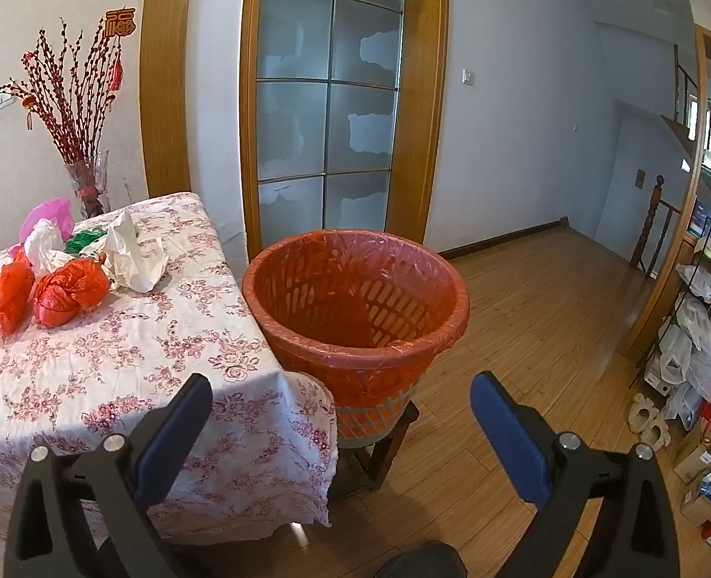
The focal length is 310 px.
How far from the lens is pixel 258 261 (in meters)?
0.406

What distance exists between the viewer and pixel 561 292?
1897mm

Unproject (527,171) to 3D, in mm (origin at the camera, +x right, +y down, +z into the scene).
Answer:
(1451, -980, 2212)

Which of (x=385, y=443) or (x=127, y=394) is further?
(x=385, y=443)

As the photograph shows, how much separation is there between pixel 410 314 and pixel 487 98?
180.5cm

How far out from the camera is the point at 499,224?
2.329 metres

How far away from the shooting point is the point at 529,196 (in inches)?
95.14

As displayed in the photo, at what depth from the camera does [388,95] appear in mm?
1550

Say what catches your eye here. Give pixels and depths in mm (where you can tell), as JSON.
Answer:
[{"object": "orange basket bin", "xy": [360, 304], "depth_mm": 559}, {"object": "glass-panel door", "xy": [329, 100]}, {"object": "wood floor", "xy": [523, 314], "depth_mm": 1644}]

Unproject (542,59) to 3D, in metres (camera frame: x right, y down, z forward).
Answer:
(1.541, -1.845, 1.661)

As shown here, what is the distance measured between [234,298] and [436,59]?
1.609m

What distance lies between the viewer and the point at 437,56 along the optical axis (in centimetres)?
123.5

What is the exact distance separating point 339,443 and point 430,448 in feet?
2.121

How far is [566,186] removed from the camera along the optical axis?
2.801 metres

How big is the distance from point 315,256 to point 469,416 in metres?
0.921

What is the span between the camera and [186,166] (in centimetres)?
93.0

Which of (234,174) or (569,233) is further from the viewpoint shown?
(569,233)

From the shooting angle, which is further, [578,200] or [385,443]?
[578,200]
